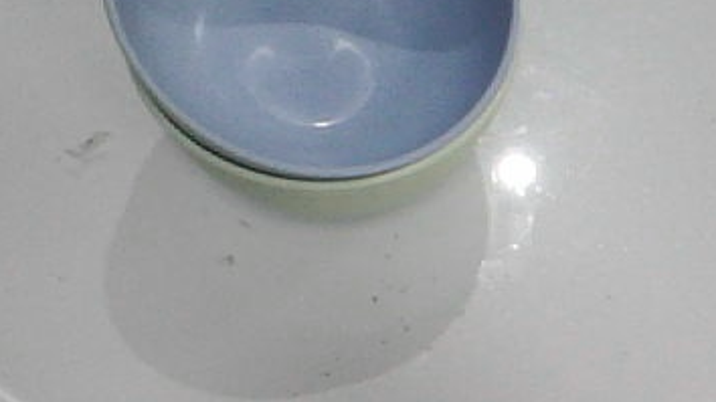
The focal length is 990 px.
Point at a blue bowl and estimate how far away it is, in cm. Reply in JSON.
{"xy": [316, 31], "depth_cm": 38.4}
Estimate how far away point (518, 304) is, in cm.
36.7
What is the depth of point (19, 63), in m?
0.396
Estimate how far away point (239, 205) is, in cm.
37.7
